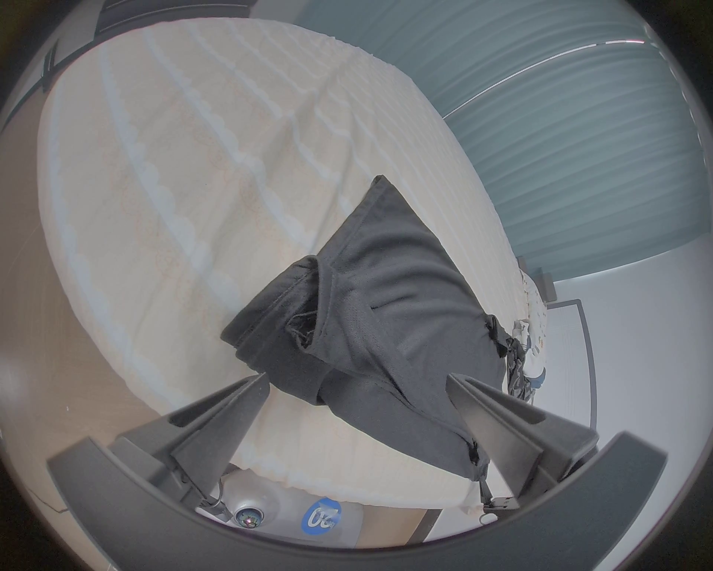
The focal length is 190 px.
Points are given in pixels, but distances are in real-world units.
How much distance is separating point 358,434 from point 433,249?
260 millimetres

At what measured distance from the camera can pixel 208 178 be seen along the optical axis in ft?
0.38

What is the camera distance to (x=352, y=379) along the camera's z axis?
155 millimetres

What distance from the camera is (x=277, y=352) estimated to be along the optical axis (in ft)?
0.38

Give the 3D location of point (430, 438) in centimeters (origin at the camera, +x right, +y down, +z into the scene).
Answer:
(9.9, 20.4, 20.6)

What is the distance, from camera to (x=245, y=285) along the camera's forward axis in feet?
0.41

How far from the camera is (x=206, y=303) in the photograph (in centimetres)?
10.5

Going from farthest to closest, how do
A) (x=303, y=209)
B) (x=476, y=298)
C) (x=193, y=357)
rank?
1. (x=476, y=298)
2. (x=303, y=209)
3. (x=193, y=357)

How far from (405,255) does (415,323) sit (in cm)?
8.3

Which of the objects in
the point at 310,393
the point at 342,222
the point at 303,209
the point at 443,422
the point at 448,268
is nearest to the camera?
the point at 310,393

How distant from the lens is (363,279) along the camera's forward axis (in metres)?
0.18

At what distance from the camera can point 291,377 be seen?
0.393ft

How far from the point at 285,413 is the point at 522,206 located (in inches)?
72.98

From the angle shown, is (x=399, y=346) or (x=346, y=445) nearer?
(x=346, y=445)

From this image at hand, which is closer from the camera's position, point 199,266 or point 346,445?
point 199,266

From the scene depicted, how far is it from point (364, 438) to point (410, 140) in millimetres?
539

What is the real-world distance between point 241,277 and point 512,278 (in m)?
1.14

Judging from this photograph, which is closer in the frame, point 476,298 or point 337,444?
point 337,444

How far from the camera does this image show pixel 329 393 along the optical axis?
0.14 meters

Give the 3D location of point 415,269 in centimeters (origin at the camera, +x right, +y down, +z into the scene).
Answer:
(7.6, -2.0, 23.8)

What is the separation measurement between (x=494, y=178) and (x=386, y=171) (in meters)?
1.47

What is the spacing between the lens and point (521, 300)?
2.975ft

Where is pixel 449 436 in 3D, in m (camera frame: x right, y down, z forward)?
(0.145, 0.235, 0.236)
